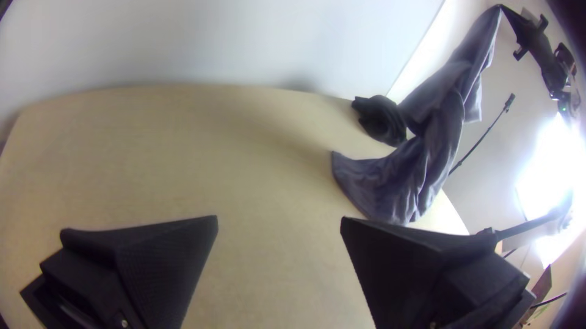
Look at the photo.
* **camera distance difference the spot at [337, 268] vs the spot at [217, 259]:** 1.8 inches.
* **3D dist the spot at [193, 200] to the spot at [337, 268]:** 8.9 inches.
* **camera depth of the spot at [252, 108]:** 18.1 inches.
